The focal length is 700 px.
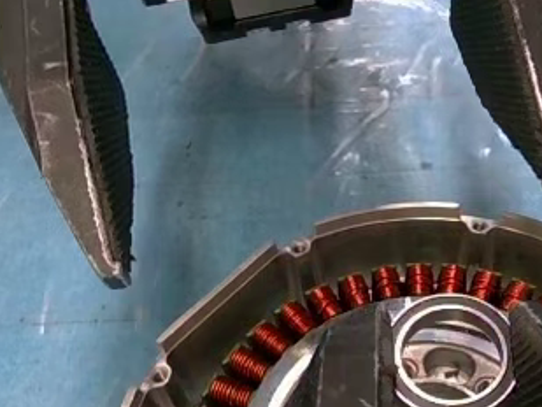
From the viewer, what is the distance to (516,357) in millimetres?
90

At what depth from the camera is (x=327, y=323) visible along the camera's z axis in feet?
0.392

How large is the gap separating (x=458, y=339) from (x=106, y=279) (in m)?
0.055

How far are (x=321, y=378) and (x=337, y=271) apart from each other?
0.181 feet

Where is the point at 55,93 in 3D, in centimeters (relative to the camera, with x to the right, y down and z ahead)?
(-3.3, -1.7, 11.3)

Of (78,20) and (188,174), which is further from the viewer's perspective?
(188,174)

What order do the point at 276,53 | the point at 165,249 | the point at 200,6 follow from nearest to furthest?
the point at 200,6 < the point at 165,249 < the point at 276,53

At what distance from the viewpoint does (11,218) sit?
202 mm

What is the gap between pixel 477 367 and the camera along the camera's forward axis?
10.3 centimetres

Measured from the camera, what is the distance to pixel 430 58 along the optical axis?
224mm

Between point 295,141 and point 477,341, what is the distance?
0.353ft

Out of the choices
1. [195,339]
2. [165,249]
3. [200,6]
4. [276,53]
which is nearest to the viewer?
[195,339]

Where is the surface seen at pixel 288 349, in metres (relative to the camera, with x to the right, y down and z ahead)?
(0.003, 0.025, 0.117)

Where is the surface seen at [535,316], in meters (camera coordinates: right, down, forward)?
(0.035, 0.015, 0.085)

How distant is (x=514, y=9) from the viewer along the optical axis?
11.4cm

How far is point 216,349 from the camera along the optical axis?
0.122 meters

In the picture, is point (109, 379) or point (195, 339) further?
point (109, 379)

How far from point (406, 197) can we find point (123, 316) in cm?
7.7

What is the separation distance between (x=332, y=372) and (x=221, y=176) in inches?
4.91

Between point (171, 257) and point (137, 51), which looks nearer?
point (171, 257)

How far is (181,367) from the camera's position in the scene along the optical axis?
0.386ft

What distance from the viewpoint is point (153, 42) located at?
0.256 metres
